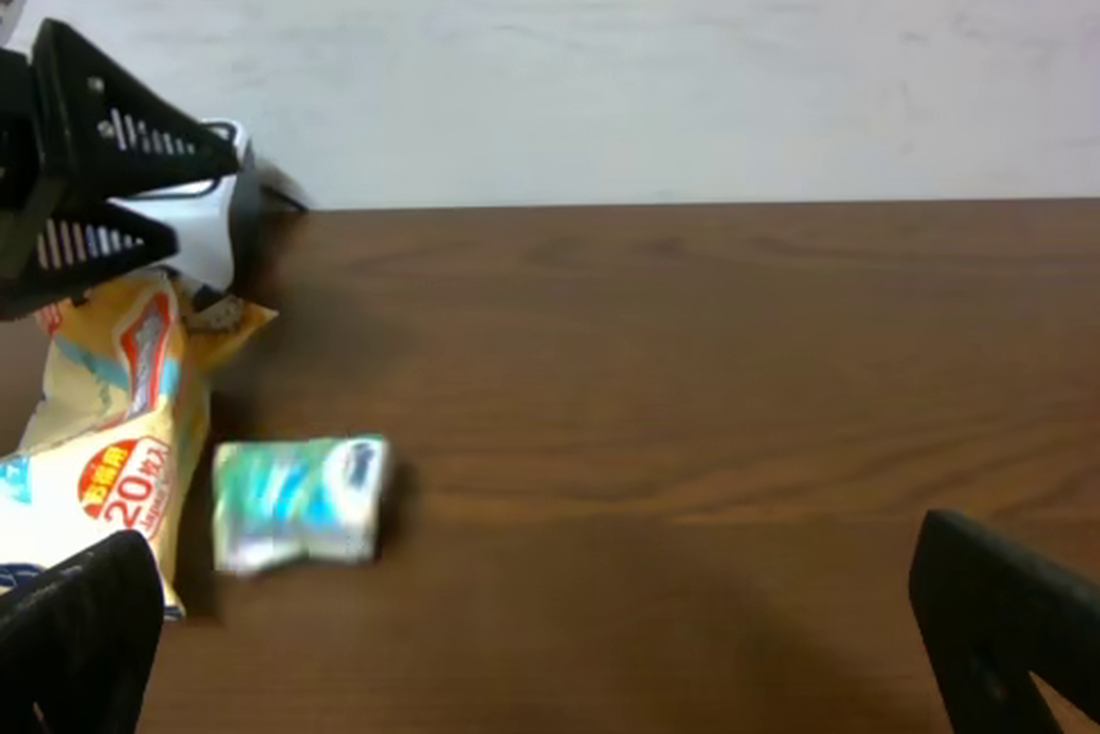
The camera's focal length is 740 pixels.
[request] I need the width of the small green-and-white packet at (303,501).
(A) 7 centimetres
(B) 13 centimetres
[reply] A
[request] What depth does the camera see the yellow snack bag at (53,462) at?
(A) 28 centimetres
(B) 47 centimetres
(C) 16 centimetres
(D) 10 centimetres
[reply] A
